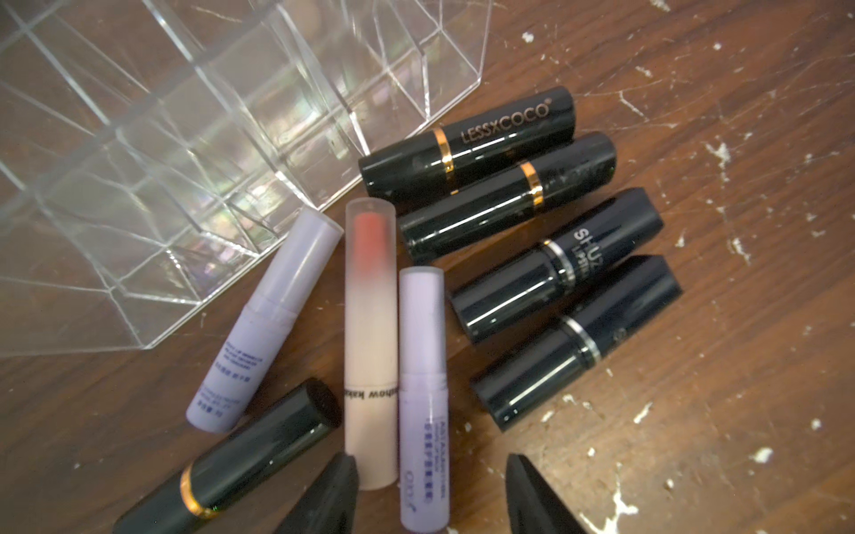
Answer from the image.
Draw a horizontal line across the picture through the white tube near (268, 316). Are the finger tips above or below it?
Below.
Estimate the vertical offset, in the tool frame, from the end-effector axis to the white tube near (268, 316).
1.3in up.
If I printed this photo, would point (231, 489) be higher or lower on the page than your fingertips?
Lower.
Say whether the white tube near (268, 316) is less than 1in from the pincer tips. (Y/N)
N.
